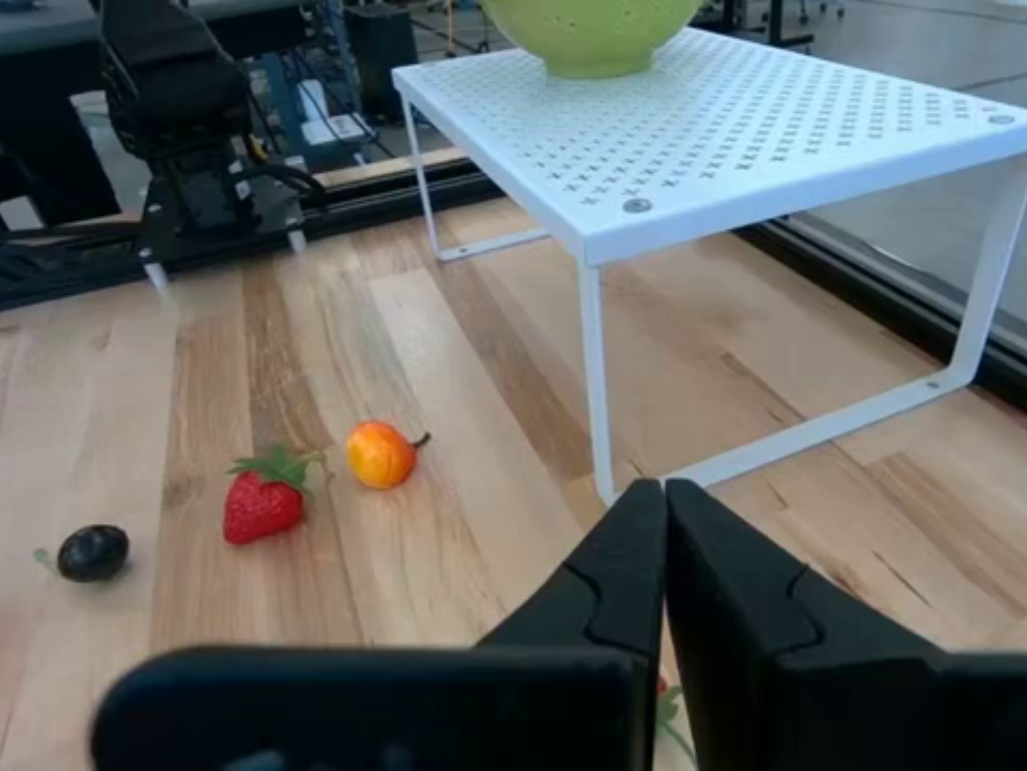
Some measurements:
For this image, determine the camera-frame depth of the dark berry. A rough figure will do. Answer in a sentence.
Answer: It's roughly 0.29 metres from the lens.
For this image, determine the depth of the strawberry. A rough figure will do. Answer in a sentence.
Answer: It's roughly 0.30 metres from the lens.
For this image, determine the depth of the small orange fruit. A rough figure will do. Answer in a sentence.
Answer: It's roughly 0.33 metres from the lens.
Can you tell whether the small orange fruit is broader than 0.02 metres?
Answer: Yes.
